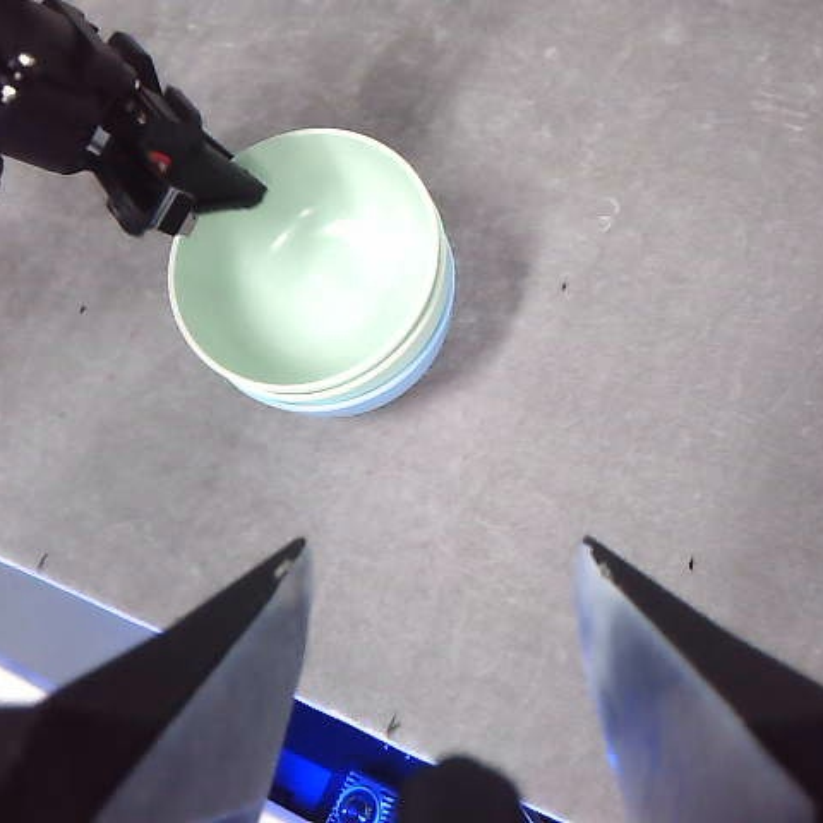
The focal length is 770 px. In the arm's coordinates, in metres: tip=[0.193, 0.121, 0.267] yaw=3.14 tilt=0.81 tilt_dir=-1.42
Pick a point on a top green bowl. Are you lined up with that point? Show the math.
Top green bowl: pixel (297, 292)
Spot straight below the gripper: (523, 686)
Offset right in the picture ≈ -0.117 m
Offset up in the picture ≈ 0.205 m
Picture right, in the arm's axes = (cos(yaw), sin(yaw)) = (cos(3.14), sin(3.14)) = (-1.000, 0.002)
Picture up, in the arm's axes = (-sin(yaw), cos(yaw)) = (-0.002, -1.000)
Move = offset right × picture right + offset up × picture up = -0.117 × (-1.000, 0.002) + 0.205 × (-0.002, -1.000) = (0.117, -0.205) m
New position = tip + move = (0.193, 0.121) + (0.117, -0.205) = (0.310, -0.084) m
Distance to move = √(0.117² + (-0.205)²) = 0.236 m
Lined up (within 0.02 m)? 0.236 ≥ 0.02, so no
